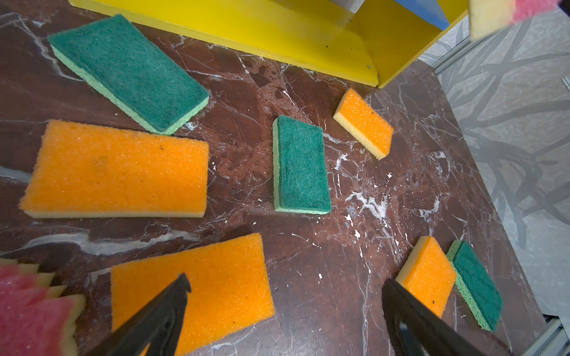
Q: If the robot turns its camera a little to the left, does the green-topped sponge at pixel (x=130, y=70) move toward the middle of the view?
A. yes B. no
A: A
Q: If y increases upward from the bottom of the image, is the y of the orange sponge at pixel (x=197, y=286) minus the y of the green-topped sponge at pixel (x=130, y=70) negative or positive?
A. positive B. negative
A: B
